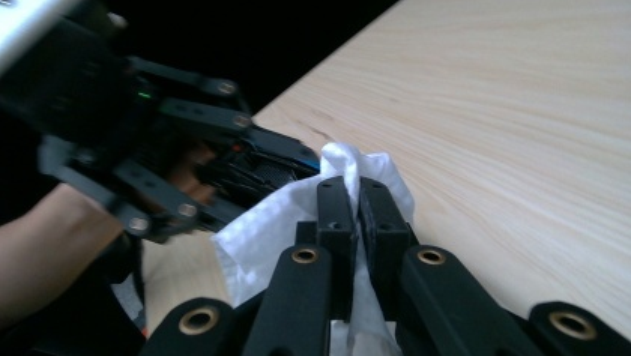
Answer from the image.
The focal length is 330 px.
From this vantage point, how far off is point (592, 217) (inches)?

7.2 inches

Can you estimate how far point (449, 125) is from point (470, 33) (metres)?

0.164 metres

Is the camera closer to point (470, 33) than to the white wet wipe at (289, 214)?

no

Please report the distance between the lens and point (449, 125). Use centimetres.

29.3 centimetres

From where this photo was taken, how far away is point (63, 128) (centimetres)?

14.2 centimetres

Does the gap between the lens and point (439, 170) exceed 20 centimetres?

yes

